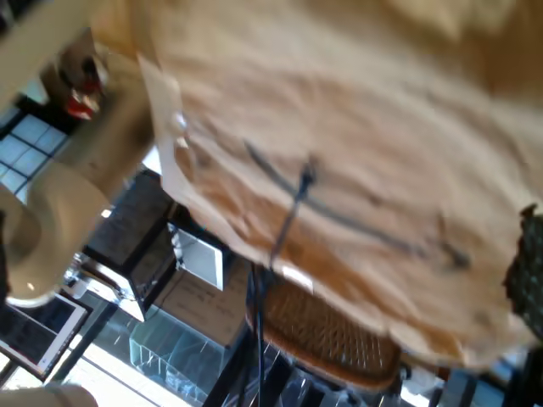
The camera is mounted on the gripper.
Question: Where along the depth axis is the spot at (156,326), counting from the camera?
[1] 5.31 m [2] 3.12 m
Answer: [2]

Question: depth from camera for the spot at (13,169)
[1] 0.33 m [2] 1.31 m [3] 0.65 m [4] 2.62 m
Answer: [4]

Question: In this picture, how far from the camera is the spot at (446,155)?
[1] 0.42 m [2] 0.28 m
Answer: [1]

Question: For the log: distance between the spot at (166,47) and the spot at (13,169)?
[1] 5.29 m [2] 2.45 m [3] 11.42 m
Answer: [2]

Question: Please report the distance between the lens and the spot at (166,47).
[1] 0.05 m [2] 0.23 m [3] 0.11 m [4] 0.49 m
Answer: [4]

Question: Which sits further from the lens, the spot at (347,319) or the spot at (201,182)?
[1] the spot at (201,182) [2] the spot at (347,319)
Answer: [2]

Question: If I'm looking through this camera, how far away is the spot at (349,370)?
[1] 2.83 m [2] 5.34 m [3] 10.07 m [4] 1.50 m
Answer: [4]

